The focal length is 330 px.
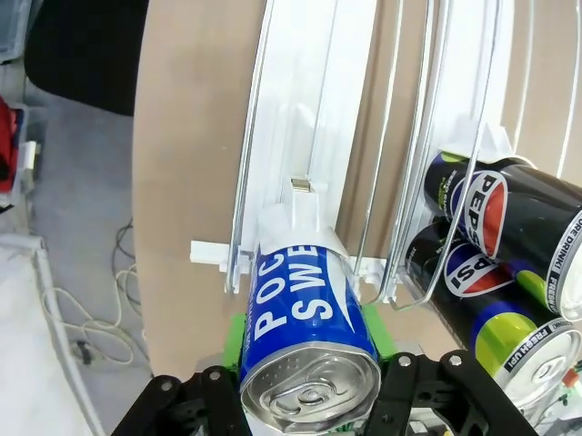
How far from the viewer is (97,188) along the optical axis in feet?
3.55

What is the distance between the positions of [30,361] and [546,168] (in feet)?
5.71

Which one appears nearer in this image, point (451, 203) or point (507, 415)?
point (507, 415)

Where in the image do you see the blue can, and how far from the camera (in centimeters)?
(305, 301), 11.5 centimeters

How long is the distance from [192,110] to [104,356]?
161.0 cm

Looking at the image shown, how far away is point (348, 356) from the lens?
0.10m

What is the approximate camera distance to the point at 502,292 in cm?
14.3

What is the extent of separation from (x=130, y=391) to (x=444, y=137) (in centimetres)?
183.7

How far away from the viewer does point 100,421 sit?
1542 millimetres

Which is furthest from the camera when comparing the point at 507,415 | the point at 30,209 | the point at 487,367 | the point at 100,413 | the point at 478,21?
the point at 100,413

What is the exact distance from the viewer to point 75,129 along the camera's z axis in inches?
39.34

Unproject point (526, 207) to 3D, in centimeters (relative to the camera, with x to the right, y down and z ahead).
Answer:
(10.4, -0.7, 12.1)

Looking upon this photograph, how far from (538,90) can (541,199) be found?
0.17m

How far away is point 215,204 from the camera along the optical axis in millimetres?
224

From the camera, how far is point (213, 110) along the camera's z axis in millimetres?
201

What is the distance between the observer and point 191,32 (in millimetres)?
181

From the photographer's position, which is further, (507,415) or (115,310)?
(115,310)

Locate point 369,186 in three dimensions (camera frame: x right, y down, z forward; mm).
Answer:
(55, -26, 226)

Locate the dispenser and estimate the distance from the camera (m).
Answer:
(310, 110), 0.199 m
